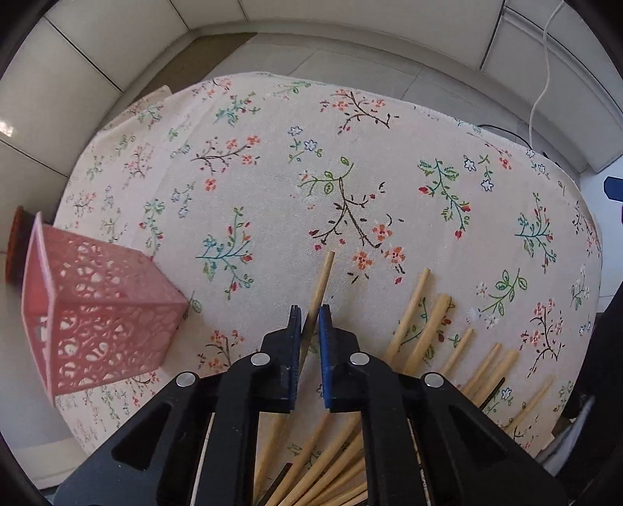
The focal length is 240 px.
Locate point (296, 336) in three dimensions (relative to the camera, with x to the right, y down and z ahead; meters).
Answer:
(-0.007, 0.035, 0.100)

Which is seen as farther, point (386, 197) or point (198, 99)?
point (198, 99)

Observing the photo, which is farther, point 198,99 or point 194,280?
point 198,99

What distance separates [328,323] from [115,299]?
0.105 m

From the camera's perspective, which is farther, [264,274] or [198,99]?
[198,99]

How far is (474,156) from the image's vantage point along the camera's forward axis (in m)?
0.132

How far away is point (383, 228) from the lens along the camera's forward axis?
136 millimetres

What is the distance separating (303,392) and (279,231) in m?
0.099

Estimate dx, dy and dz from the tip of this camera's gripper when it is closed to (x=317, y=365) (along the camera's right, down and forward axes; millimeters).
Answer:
(4, 29, -2)

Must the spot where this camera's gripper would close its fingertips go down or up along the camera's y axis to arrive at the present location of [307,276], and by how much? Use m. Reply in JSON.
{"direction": "up", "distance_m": 0.022}

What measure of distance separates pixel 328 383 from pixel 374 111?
171 mm

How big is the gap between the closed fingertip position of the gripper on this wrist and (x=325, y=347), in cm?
4.4

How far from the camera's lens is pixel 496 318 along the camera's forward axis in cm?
11.4

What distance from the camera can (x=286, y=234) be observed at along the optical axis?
14.4cm

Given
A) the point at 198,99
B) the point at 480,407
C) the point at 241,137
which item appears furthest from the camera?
the point at 198,99

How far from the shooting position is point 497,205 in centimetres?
12.4

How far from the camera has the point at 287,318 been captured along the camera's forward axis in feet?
0.445

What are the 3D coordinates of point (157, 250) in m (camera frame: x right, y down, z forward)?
(-0.120, -0.003, 0.160)

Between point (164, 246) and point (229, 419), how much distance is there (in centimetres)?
15.1

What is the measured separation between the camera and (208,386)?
0.226 ft

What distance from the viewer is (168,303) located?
0.126 m

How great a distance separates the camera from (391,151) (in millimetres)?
142

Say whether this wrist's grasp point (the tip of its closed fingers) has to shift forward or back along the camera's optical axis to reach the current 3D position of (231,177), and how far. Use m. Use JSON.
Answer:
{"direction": "forward", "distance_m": 0.028}

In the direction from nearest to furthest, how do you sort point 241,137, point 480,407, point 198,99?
point 480,407 → point 241,137 → point 198,99

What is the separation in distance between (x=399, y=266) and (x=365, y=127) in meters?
0.098

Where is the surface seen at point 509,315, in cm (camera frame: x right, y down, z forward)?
(12.7, 3.9, 11.2)

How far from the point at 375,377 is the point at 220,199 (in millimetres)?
145
